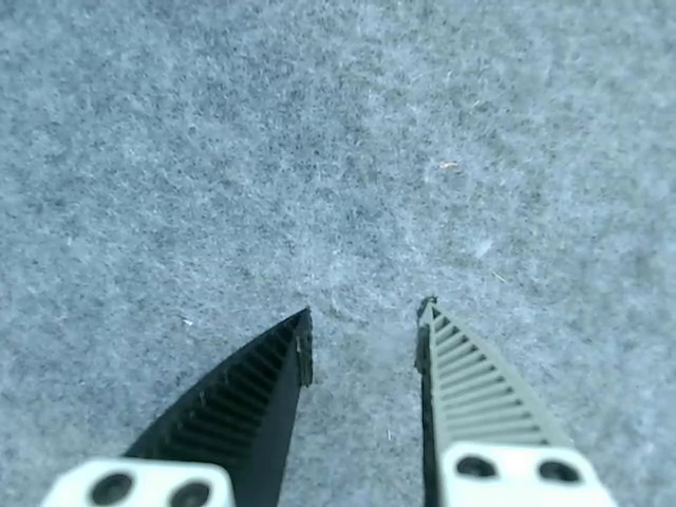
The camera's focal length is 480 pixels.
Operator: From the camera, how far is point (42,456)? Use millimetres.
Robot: ~160 millimetres
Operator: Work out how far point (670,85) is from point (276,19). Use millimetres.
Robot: ~107 millimetres
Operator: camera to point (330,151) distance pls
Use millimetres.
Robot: ~135 millimetres
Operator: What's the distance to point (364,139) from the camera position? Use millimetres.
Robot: ~134 millimetres
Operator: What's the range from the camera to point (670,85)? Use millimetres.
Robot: ~127 millimetres
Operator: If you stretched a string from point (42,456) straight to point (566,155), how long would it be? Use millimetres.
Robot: ~190 millimetres
